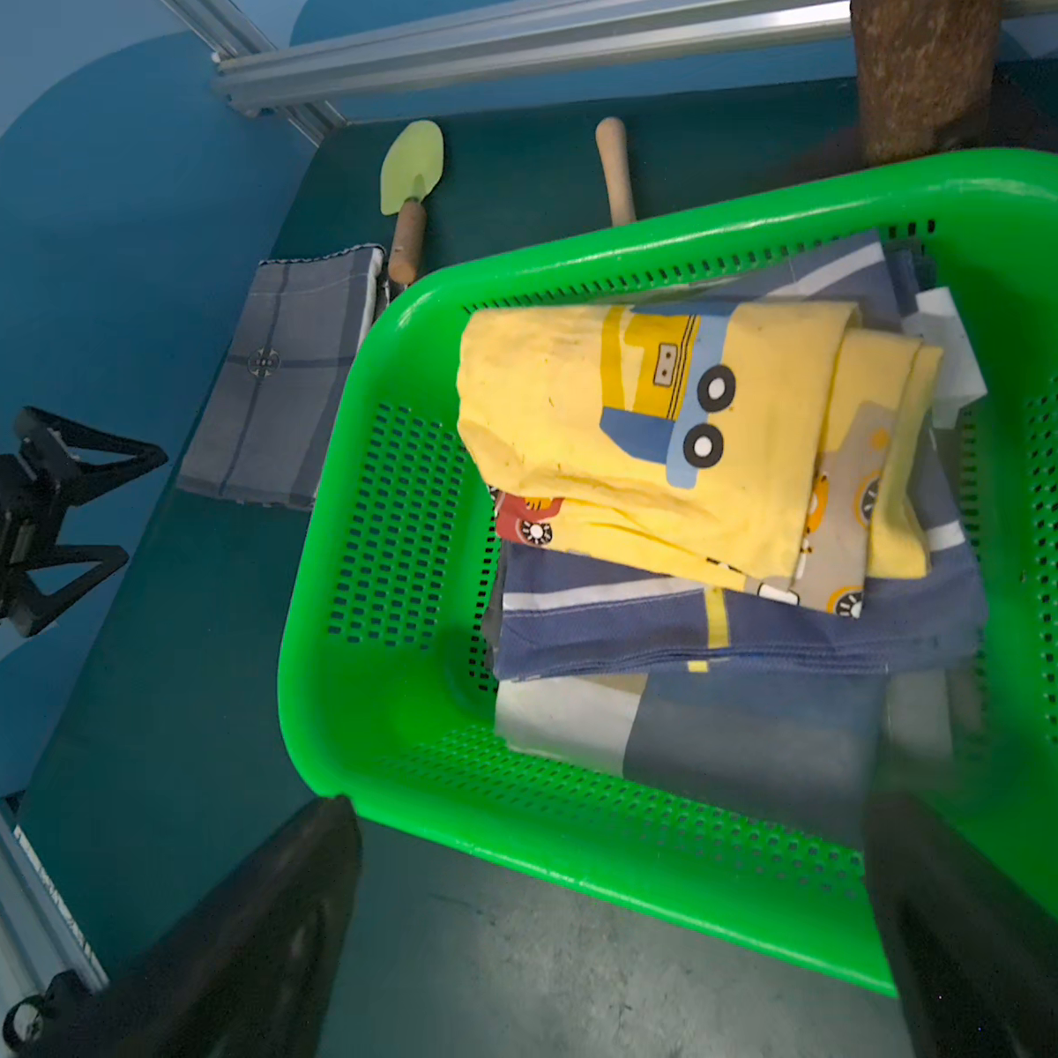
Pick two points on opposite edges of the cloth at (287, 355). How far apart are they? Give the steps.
Physical span ≈ 22.0 cm
Endpoints: (241, 501), (319, 259)
Apparent span = √((319 − 241)² + (501 − 259)²) = 254 px
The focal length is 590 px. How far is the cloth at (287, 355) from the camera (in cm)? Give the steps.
Depth = focal length × physical span / apparent span = 590 × 22.0 / 254 = 51.1 cm
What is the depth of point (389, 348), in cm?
34.8
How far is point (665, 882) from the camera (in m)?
0.210
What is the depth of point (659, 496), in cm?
26.8
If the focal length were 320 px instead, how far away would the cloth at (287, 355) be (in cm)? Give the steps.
Depth = focal length × physical span / apparent span = 320 × 22.0 / 254 = 27.7 cm
